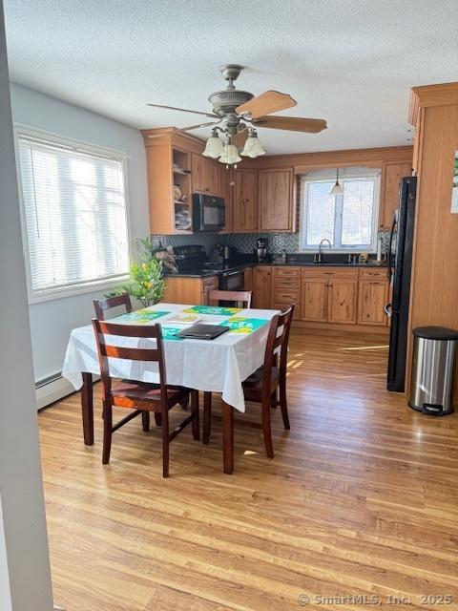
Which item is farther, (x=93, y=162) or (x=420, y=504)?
(x=93, y=162)

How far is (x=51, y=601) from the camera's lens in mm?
1180

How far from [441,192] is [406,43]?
120cm

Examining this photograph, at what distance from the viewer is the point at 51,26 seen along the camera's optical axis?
7.15 ft

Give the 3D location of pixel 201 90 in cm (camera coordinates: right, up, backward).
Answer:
(-21, 166, -320)

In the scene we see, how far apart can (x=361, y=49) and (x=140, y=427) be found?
2878mm

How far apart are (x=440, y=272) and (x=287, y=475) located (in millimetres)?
2042

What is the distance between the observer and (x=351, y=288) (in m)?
5.64

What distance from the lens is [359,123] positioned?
4.21 m

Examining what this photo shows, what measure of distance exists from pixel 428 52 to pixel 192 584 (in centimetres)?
311

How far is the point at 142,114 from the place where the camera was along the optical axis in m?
3.84

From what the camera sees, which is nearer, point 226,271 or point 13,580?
point 13,580

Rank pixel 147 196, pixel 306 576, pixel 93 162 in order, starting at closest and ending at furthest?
pixel 306 576 → pixel 93 162 → pixel 147 196

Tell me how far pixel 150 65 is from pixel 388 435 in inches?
116

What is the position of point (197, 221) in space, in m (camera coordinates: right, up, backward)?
(-0.39, 1.04, -5.16)

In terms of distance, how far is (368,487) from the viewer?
2279 millimetres

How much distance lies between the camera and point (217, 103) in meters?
2.52

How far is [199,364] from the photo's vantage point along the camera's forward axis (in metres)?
2.34

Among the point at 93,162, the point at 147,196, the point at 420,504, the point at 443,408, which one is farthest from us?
the point at 147,196

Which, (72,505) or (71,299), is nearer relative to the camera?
(72,505)

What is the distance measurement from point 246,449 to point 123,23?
8.40ft

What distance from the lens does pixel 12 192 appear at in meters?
0.98

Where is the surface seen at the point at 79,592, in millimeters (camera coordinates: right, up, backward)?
(-591, -1136, -1636)
